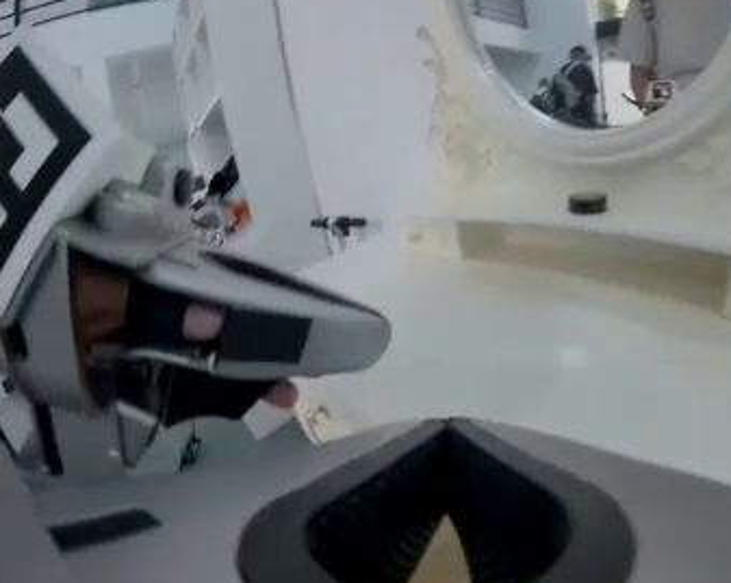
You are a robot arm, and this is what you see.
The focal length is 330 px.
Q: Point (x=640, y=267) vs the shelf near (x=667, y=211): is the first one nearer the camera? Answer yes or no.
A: No
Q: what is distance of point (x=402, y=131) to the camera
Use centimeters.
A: 66.4 centimeters
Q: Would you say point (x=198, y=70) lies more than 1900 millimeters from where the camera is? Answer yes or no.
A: No
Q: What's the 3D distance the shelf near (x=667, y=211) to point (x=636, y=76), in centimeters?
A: 18.8 centimeters
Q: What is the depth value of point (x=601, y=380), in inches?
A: 8.9 inches
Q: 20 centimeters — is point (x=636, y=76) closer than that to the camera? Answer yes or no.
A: No
